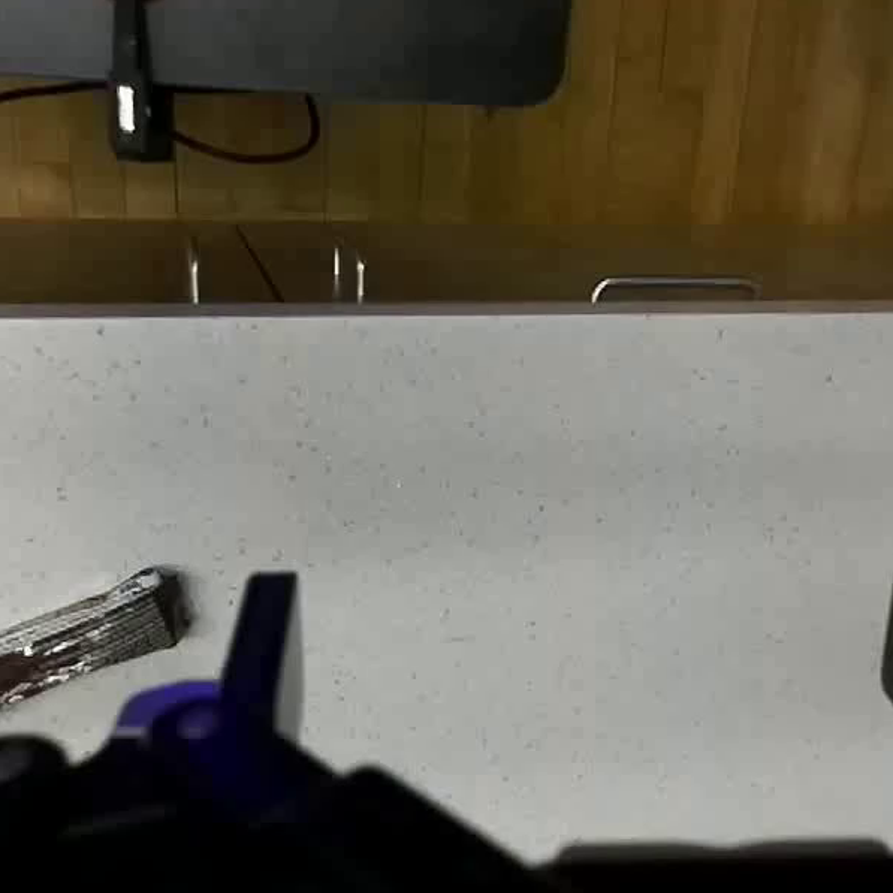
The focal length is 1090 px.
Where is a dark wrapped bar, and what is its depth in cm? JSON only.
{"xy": [42, 655], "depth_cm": 47.2}
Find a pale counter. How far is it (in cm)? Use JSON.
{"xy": [500, 440], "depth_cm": 51.2}
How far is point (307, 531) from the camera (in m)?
0.507
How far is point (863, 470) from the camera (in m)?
0.558
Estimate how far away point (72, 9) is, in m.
0.558
